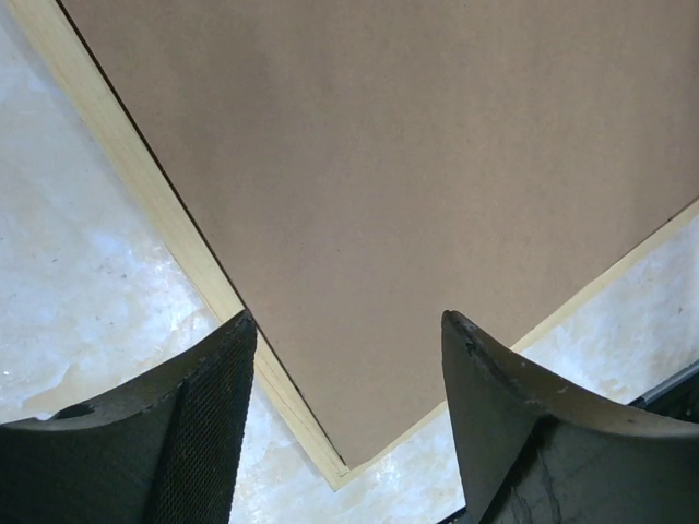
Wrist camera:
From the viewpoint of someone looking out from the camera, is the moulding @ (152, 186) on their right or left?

left

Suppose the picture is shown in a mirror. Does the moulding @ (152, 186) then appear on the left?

no

